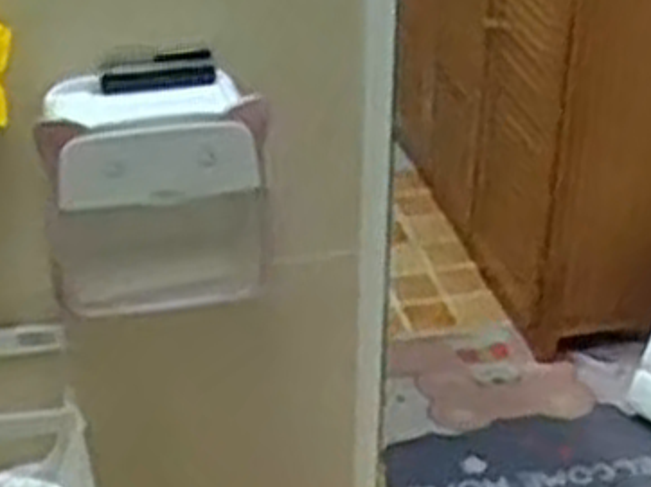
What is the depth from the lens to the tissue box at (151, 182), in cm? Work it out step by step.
Opposite edges: (151, 54), (151, 313)
Physical size across the view ≈ 26.8 cm
Size in the image = 313 - 54 = 259 px
Focal length ≈ 1390 px
Depth = focal length · physical size / size in the image = 1390 · 26.8 / 259 = 143.8 cm
